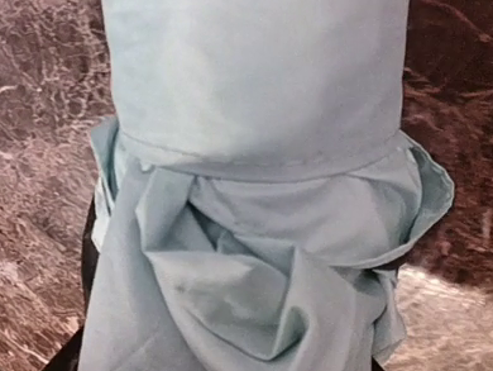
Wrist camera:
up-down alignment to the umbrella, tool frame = up: 4.4 cm
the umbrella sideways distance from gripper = right: 0.9 cm
